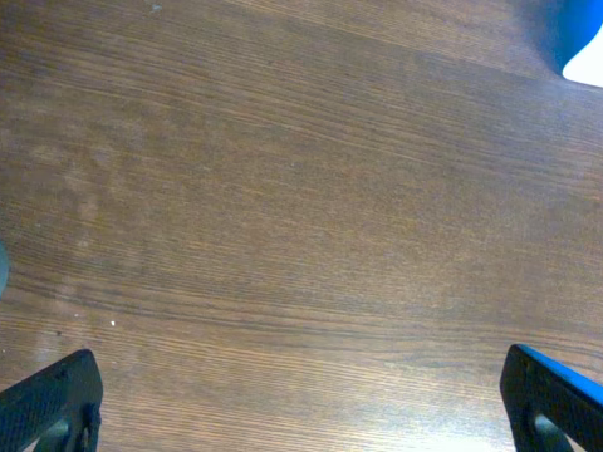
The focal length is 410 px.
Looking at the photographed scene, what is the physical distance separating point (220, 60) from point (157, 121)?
0.244ft

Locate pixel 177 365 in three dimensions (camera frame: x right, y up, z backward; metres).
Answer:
(-0.091, -0.104, -0.301)

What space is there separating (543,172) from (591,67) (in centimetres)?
10.6

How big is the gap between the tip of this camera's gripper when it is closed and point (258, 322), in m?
0.225

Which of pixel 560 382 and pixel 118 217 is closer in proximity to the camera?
pixel 560 382

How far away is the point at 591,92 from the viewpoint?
0.392m

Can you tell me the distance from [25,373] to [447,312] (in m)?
0.322

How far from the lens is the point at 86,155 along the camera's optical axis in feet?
1.037

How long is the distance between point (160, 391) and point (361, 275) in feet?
0.574

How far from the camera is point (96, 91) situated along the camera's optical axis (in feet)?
1.066

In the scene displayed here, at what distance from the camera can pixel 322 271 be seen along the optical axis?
1.075ft

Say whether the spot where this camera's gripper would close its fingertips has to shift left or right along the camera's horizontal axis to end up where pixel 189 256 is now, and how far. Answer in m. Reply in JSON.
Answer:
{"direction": "left", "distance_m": 0.086}

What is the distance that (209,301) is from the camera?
1.022 ft

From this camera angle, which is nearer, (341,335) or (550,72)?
(341,335)

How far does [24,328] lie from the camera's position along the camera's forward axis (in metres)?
0.290

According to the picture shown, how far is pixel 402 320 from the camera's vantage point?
0.330 m

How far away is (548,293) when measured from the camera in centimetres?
35.3

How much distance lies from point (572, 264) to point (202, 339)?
32.5 cm

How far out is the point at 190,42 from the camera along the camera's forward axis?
1.125 feet

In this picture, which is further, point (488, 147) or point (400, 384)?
point (488, 147)

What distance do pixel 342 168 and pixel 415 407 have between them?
201 mm

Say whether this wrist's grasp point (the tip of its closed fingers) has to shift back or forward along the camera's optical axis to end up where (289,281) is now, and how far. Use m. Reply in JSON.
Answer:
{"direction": "forward", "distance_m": 0.227}

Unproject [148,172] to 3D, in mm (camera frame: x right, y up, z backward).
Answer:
(-120, 42, -321)

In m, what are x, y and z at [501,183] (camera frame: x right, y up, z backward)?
(0.180, 0.038, -0.363)

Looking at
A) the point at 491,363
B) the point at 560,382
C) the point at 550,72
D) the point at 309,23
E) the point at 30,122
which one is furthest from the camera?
the point at 550,72

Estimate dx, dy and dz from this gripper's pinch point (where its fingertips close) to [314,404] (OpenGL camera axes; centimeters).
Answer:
(1.0, -10.3, -21.5)

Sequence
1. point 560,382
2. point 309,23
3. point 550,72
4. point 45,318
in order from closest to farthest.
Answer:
point 560,382
point 45,318
point 309,23
point 550,72
